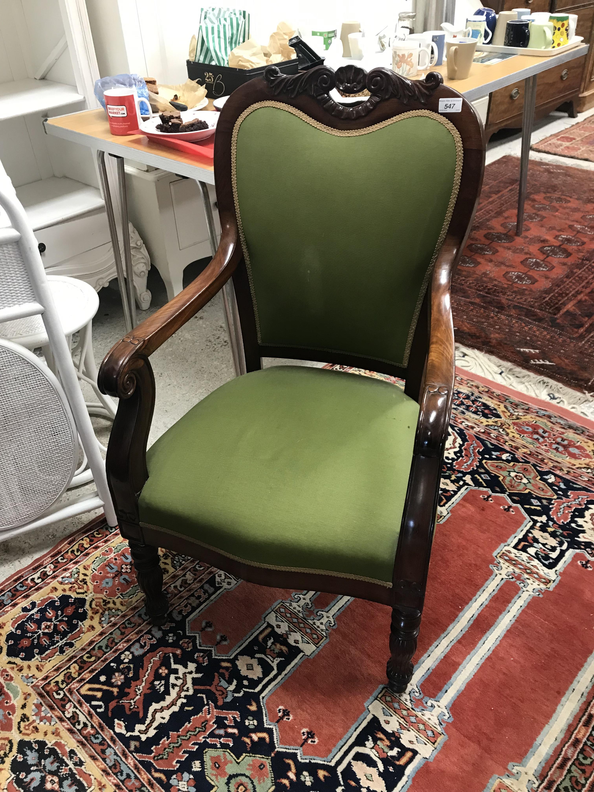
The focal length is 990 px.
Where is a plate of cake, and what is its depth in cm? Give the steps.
Pixel: (181, 125)
Opposite edges: (142, 127), (215, 123)
Span in the image = sqrt((215 - 142)^2 + (127 - 123)^2) = 73 px
Physical span ≈ 18.0 cm
Distance from the camera = focal length * physical span / span in the image = 990 * 18.0 / 73 = 244.1 cm
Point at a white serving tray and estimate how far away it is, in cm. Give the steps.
Pixel: (531, 51)
Opposite edges: (478, 49), (580, 43)
Span in the image = sqrt((580 - 478)^2 + (49 - 43)^2) = 102 px
Physical span ≈ 31.5 cm
Distance from the camera = focal length * physical span / span in the image = 990 * 31.5 / 102 = 305.7 cm
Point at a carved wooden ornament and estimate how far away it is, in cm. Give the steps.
Pixel: (352, 85)
Opposite edges: (268, 84), (438, 87)
Span in the image = sqrt((438 - 268)^2 + (87 - 84)^2) = 170 px
Physical span ≈ 33.5 cm
Distance from the camera = focal length * physical span / span in the image = 990 * 33.5 / 170 = 195.1 cm
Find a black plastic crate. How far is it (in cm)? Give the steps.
Pixel: (230, 75)
Opposite edges: (191, 79), (298, 69)
Span in the image = sqrt((298 - 191)^2 + (79 - 69)^2) = 107 px
Physical span ≈ 28.6 cm
Distance from the camera = focal length * physical span / span in the image = 990 * 28.6 / 107 = 264.6 cm
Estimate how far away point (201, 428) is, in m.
1.96
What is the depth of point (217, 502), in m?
1.85
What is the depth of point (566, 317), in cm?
297.0
